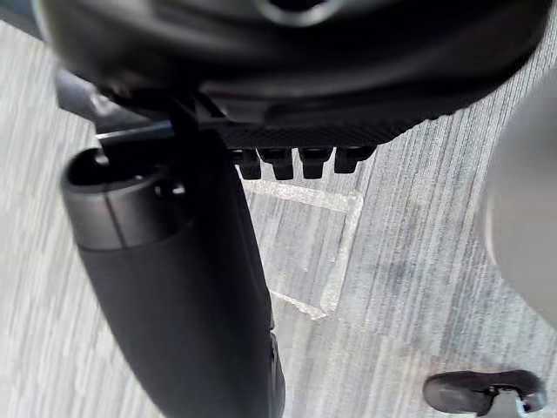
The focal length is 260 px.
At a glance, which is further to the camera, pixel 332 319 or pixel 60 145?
pixel 60 145

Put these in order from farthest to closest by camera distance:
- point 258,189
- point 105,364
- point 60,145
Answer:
point 60,145 > point 105,364 > point 258,189

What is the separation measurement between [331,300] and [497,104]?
51.4 centimetres

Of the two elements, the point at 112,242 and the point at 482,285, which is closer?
the point at 112,242

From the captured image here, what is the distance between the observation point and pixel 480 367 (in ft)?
1.526

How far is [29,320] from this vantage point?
1.133 metres

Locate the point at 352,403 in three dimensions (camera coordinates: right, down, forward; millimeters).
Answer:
(142, 396, 544)

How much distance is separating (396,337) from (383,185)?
1.025 ft

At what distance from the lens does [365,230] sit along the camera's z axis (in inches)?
22.67

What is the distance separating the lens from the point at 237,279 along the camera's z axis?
2.09 inches

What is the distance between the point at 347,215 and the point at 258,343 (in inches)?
21.89

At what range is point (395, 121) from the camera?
2.49 inches

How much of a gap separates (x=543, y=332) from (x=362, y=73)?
0.616 metres

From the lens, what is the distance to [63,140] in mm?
1193

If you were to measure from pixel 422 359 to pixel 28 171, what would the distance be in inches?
71.88

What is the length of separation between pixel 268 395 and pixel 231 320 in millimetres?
34

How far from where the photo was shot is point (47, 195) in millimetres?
1189

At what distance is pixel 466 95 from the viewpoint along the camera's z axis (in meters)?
0.055

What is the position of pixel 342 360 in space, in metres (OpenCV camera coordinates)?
(0.124, 0.315, 0.563)

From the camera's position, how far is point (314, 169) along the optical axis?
13.9 centimetres

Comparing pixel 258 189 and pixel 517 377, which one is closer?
pixel 517 377

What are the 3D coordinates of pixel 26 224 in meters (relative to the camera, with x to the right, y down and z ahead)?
(-1.246, 0.052, 1.243)

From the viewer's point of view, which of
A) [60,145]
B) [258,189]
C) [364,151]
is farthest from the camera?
[60,145]
